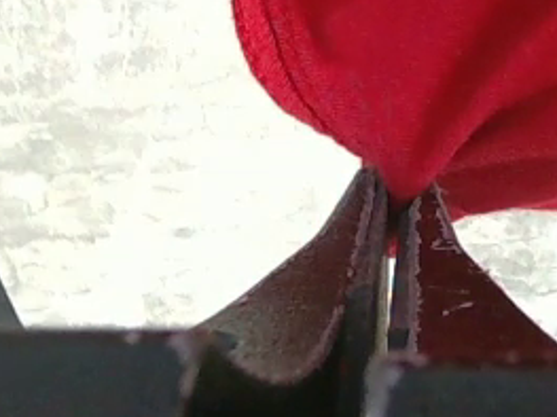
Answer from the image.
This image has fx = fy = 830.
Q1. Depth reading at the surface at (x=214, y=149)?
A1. About 24.5 cm

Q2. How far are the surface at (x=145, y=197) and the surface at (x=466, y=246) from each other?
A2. About 9.9 cm

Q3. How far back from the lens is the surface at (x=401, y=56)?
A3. About 17.7 cm

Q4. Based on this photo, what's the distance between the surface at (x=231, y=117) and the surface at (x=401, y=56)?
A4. About 7.2 cm

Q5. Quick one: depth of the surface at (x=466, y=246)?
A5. About 24.3 cm

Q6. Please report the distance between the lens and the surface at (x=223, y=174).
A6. About 25.1 cm

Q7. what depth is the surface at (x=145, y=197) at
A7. About 26.6 cm

